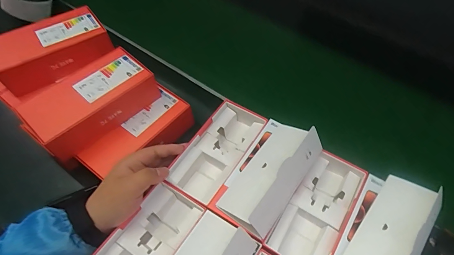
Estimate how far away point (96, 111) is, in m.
0.42
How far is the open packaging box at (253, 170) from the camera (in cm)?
44.3
